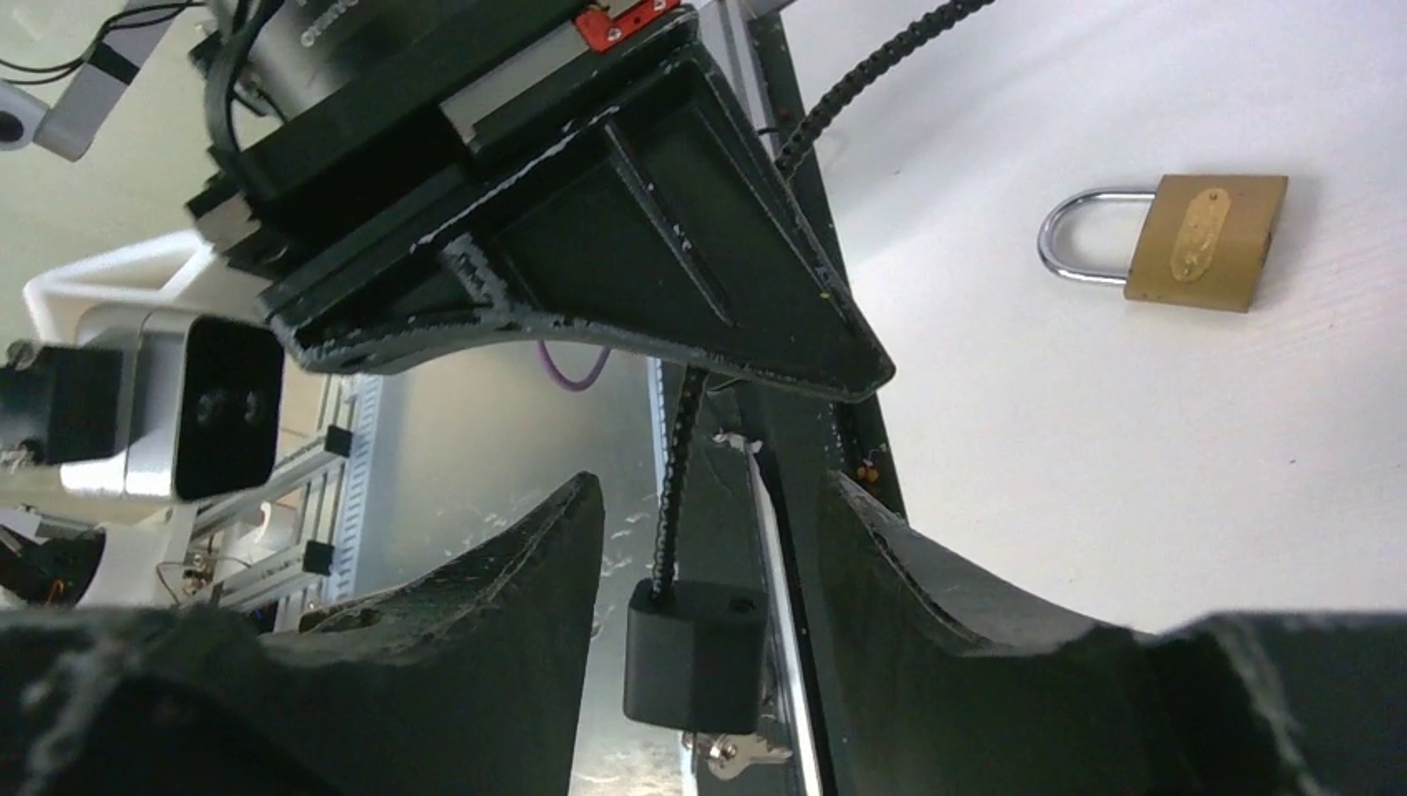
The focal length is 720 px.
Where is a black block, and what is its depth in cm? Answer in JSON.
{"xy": [696, 637], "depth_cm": 15.6}
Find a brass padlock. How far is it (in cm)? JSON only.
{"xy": [1213, 214], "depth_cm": 32.6}
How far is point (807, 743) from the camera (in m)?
0.35
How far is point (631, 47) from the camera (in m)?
0.13
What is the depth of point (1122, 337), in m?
0.35
